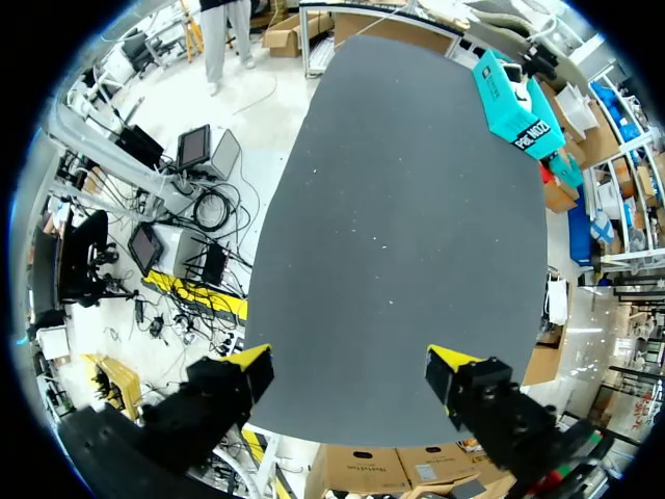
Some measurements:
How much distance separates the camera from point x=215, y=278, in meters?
0.991m
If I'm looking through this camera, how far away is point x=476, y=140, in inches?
16.4in
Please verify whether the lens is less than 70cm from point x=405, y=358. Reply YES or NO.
YES
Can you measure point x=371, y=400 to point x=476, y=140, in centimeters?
64.3cm
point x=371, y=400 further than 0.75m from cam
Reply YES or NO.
NO
